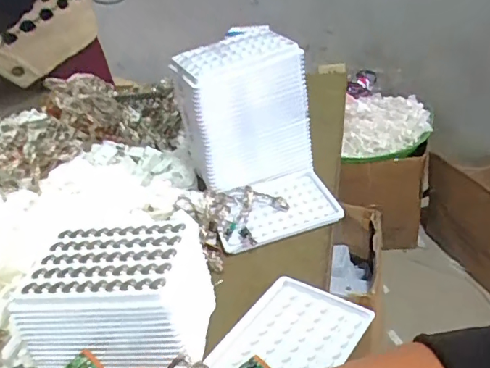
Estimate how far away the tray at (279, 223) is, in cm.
54.4
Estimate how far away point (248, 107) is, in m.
0.534
